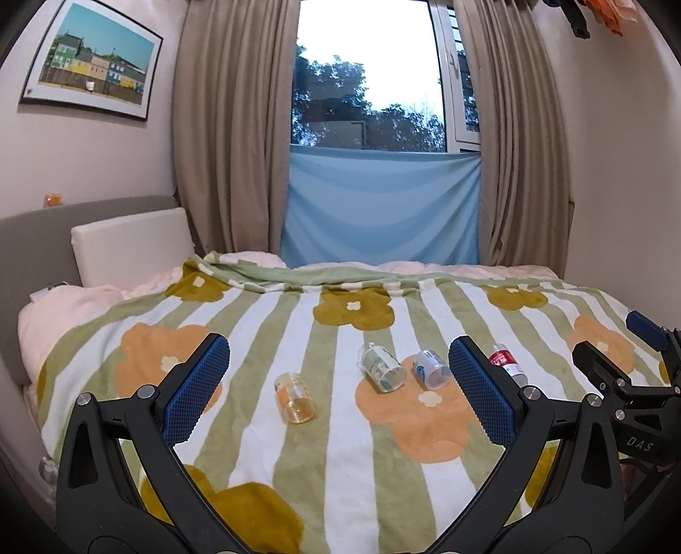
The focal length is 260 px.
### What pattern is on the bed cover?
stripes with large flowers

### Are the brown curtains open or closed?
open

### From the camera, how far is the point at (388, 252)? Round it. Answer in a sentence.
The camera is separated from the point at (388, 252) by 47 inches.

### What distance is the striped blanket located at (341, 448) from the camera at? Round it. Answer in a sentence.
In this image, the depth of the striped blanket located at (341, 448) is roughly 12 inches.

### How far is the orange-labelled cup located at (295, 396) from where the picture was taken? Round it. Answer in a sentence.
In camera coordinates, the orange-labelled cup located at (295, 396) has a depth of 15 inches.

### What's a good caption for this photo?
A robot gripper reaches over a bed with several small containers lying on it.

